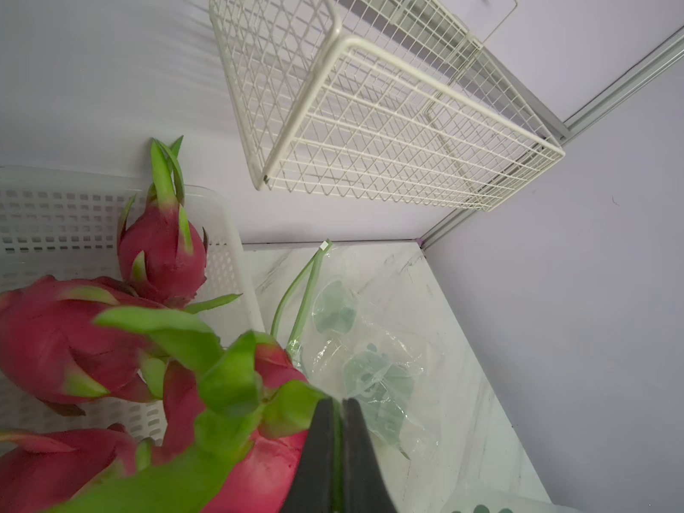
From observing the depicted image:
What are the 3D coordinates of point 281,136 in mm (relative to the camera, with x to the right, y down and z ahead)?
(-26, -48, 123)

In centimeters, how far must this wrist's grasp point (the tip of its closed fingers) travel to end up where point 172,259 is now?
29.0

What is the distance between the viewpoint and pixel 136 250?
1.007 feet

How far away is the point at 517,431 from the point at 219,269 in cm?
79.2

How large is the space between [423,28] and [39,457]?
0.44m

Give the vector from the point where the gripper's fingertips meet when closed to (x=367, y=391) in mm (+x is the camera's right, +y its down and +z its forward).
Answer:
(43, 165, 395)

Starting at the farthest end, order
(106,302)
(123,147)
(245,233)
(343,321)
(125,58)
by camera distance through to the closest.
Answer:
(343,321), (245,233), (123,147), (106,302), (125,58)

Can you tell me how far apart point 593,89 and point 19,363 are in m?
0.86

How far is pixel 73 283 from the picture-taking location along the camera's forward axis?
25.1 centimetres

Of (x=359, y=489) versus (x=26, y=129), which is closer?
(x=359, y=489)

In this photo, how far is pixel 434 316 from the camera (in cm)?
70.4

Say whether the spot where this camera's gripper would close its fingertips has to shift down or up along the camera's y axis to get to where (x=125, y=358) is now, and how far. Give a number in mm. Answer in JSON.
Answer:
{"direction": "down", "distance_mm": 35}

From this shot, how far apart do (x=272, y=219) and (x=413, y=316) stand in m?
0.38

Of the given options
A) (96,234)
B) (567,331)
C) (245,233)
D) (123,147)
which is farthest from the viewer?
(567,331)

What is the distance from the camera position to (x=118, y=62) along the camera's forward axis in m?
0.23

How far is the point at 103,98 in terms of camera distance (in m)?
0.25

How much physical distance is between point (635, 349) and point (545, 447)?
290mm

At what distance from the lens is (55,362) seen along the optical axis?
0.22 m

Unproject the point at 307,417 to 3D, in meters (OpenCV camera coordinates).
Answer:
(-0.012, 0.049, 0.095)

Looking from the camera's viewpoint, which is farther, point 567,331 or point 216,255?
point 567,331

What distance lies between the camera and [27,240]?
30.5 centimetres

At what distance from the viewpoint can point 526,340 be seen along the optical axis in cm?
69.4

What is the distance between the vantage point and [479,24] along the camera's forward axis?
1.036ft

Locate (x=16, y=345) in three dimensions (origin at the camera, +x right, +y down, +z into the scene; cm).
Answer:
(-25.6, 6.6, 22.6)

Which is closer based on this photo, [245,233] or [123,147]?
[123,147]

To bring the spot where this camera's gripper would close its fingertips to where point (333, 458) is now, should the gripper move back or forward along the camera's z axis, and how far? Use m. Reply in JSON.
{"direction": "back", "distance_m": 0.023}

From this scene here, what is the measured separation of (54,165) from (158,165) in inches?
3.54
